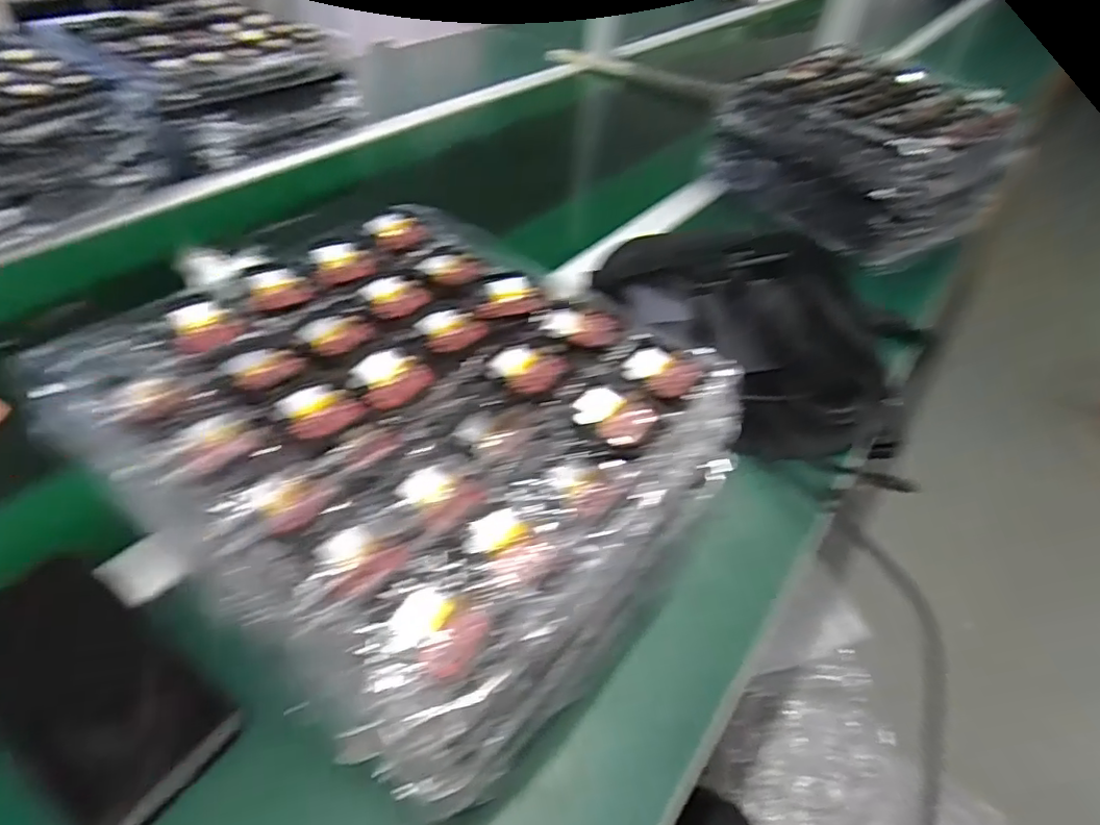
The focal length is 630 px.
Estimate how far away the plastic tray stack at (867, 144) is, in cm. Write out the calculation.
Opposite edges: (714, 112), (994, 197)
Actual span ~ 38.4 cm
Apparent span = sqrt((994 - 714)**2 + (197 - 112)**2) = 293 px
Depth = focal length * actual span / apparent span = 630 * 38.4 / 293 = 82.6 cm
